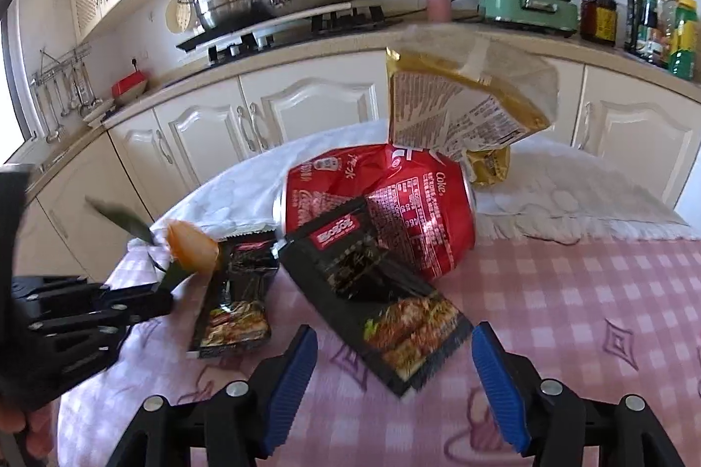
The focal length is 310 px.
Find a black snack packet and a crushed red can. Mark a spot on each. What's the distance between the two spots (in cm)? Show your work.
Black snack packet: at (380, 306), depth: about 14.3 cm
Crushed red can: at (418, 194), depth: about 15.5 cm
Difference across the image: about 5.8 cm
Depth difference = 15.5 - 14.3 = 1.2 cm
Straight-line distance = sqrt(difference across the image^2 + depth difference^2) = sqrt(5.8^2 + 1.2^2) = 5.9 cm
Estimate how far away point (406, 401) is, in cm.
12.9
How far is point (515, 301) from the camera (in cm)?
16.1
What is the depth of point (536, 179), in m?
0.24
